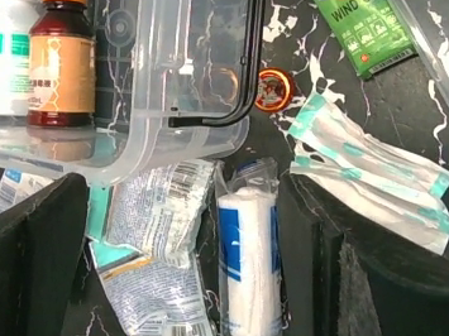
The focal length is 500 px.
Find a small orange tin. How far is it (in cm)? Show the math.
Location: (273, 87)
Endpoints: (271, 112), (278, 70)
Size in pixels = √((278 − 271)² + (112 − 70)²) = 43 px
True size ≈ 2.5 cm
Distance from the camera = focal length × true size ÷ size in pixels = 500 × 2.5 ÷ 43 = 29.1 cm
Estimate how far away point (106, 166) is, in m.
0.202
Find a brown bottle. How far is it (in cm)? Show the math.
Location: (62, 52)
Endpoints: (29, 50), (94, 52)
Size in pixels = √((94 − 29)² + (52 − 50)²) = 65 px
True size ≈ 4.2 cm
Distance from the camera = focal length × true size ÷ size in pixels = 500 × 4.2 ÷ 65 = 32.3 cm
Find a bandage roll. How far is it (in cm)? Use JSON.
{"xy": [248, 255], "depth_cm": 27.1}
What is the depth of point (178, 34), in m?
0.193
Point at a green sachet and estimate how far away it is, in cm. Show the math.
Location: (359, 14)
Endpoints: (333, 34), (389, 1)
Size in pixels = √((389 − 333)² + (34 − 1)²) = 65 px
True size ≈ 3.1 cm
Distance from the camera = focal length × true size ÷ size in pixels = 500 × 3.1 ÷ 65 = 23.8 cm
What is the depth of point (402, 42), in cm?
24.4
